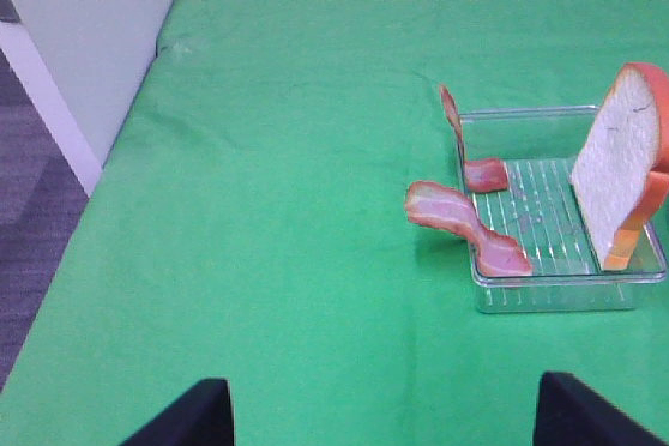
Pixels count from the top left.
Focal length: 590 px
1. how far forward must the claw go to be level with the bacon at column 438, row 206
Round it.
Around 0.31 m forward.
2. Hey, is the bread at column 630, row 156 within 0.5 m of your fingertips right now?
yes
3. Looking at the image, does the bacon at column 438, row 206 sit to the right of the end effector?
yes
